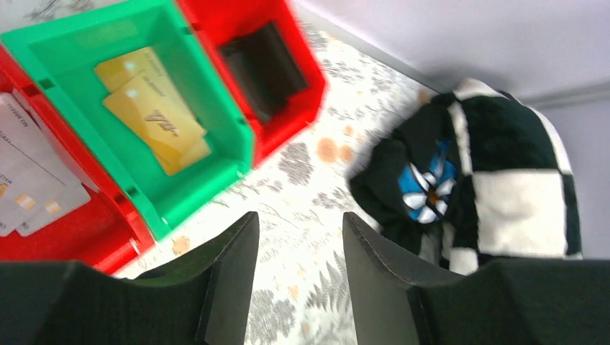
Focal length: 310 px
The green bin located at column 57, row 48: nearer than 100 mm to the end effector's fingertips?
(1) Yes
(2) No
-> (2)
